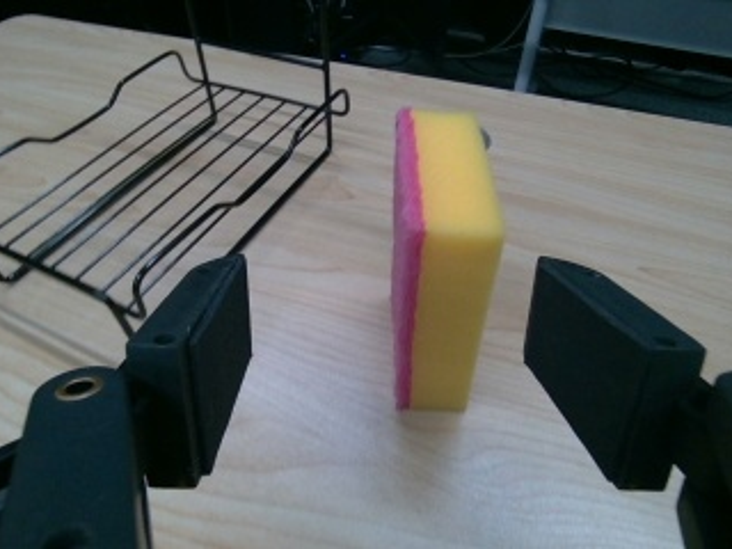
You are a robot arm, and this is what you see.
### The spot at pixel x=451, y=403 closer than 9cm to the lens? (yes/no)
no

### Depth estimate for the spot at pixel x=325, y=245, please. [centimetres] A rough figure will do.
30cm

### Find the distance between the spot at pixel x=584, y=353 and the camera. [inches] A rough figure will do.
3in

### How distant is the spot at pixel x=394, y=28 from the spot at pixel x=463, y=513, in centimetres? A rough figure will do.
194cm

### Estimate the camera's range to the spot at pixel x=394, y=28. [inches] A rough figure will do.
73in

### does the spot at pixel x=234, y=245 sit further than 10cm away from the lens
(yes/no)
yes

